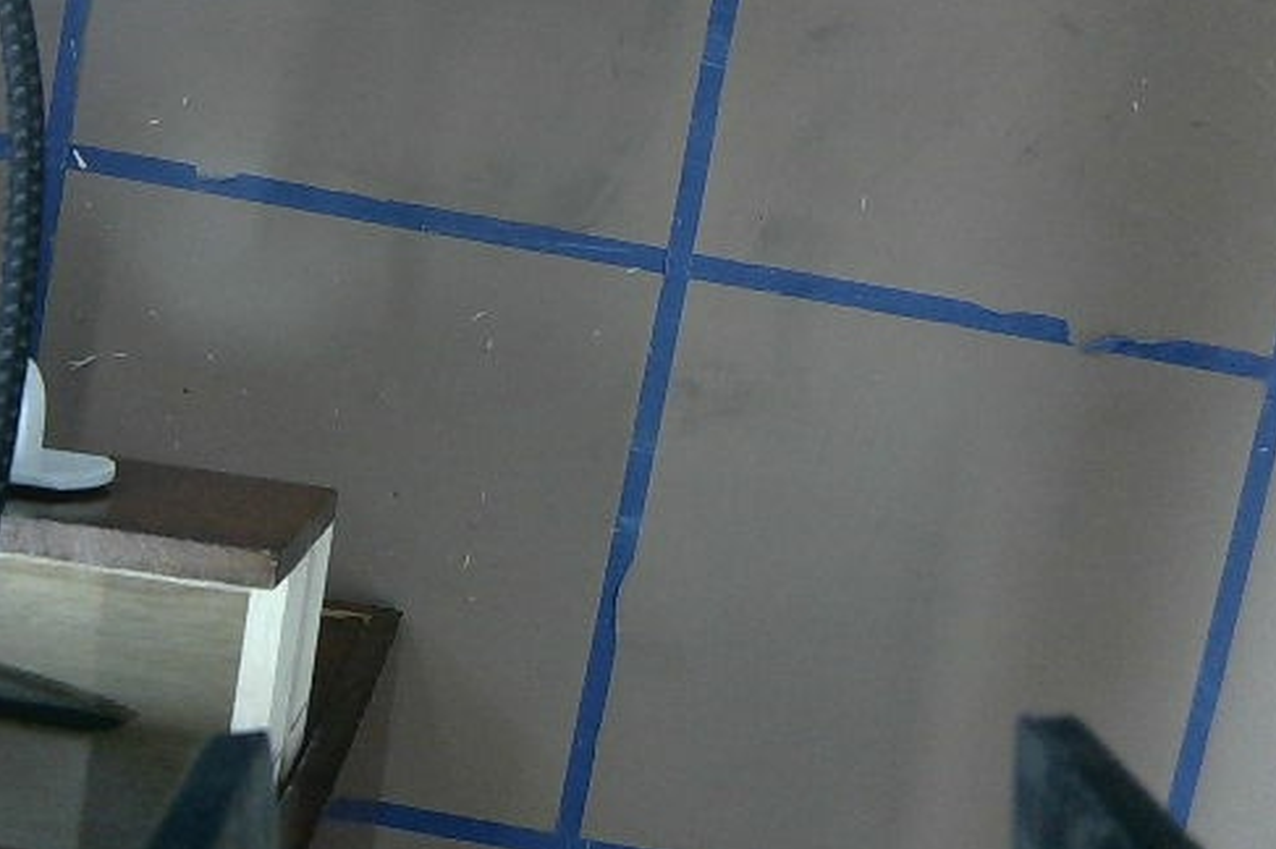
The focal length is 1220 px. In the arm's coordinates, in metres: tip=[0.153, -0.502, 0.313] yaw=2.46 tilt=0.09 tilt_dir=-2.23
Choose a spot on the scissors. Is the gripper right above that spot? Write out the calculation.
Scissors: pixel (45, 700)
Where the gripper would land: (586, 443)
Gap right in the picture ~ -0.161 m
Gap up in the picture ~ -0.055 m
Picture right, in the arm's axes = (cos(yaw), sin(yaw)) = (cos(2.46), sin(2.46)) = (-0.777, 0.630)
Picture up, in the arm's axes = (-sin(yaw), cos(yaw)) = (-0.630, -0.777)
Move = gap right * picture right + gap up * picture up = -0.161 * (-0.777, 0.630) + (-0.055) * (-0.630, -0.777) = (0.160, -0.059) m
New position = tip + move = (0.153, -0.502) + (0.160, -0.059) = (0.313, -0.561) m
Distance to move = sqrt(0.160**2 + (-0.059)**2) = 0.171 m
Lined up (within 0.02 m)? 0.171 >= 0.02, so no
